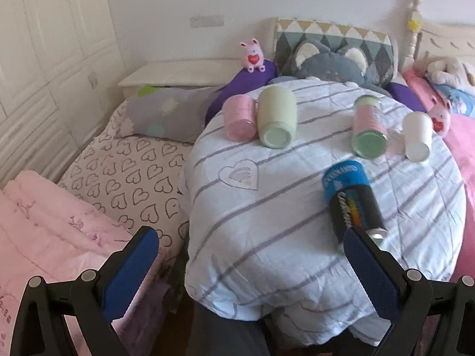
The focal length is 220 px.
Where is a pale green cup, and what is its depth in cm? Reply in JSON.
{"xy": [276, 116], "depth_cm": 36.7}
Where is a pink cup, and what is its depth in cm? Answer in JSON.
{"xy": [239, 118], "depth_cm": 38.2}
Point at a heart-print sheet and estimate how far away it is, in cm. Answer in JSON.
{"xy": [128, 175], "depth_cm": 97.0}
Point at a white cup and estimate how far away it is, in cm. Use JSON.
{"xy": [417, 131], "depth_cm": 33.3}
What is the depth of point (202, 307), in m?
0.359
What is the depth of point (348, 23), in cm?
103.8
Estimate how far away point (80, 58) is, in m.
1.255
